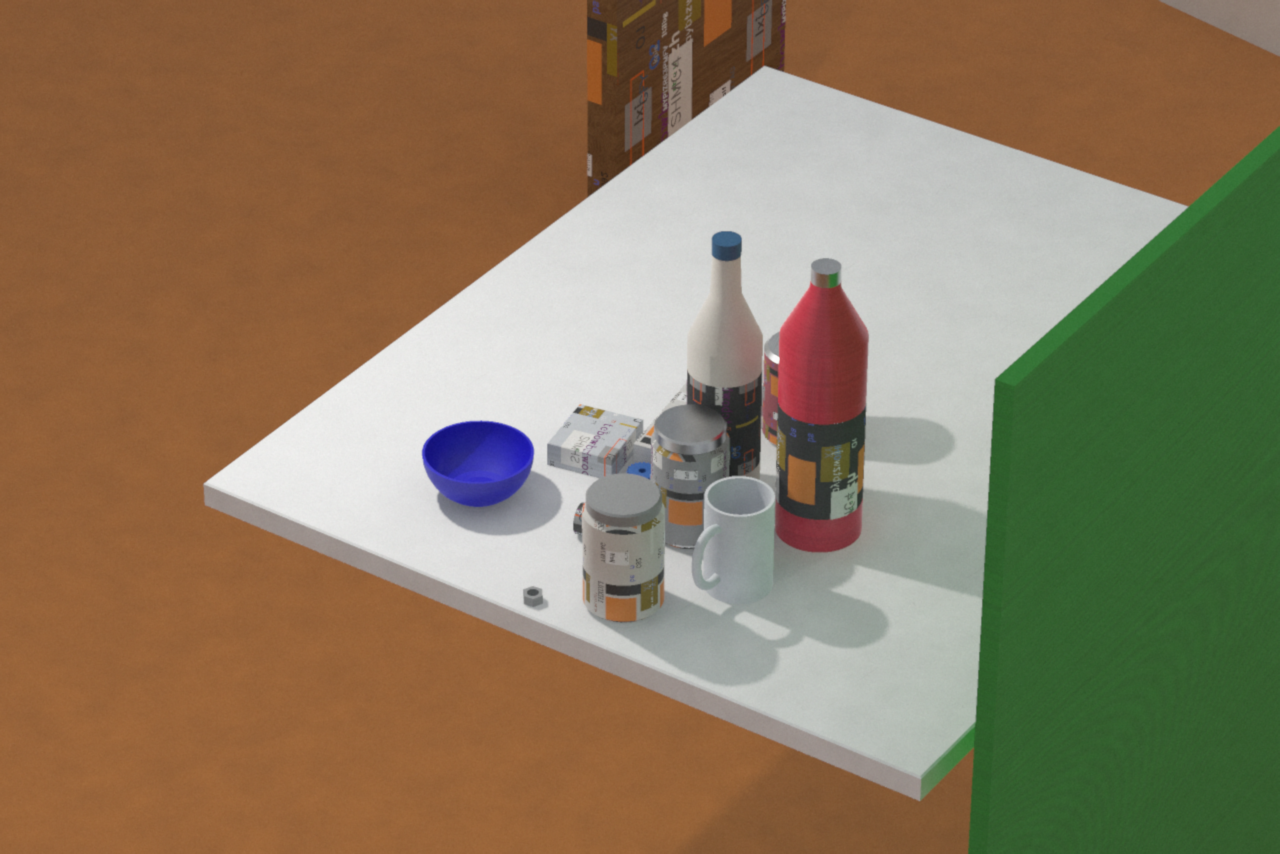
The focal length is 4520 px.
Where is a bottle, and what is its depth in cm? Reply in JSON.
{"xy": [728, 357], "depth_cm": 448.8}
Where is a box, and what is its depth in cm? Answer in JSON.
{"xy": [594, 442], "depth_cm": 464.3}
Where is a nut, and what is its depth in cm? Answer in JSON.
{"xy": [532, 596], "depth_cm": 445.0}
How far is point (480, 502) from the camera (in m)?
4.566
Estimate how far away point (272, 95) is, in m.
7.139
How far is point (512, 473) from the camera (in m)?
4.625
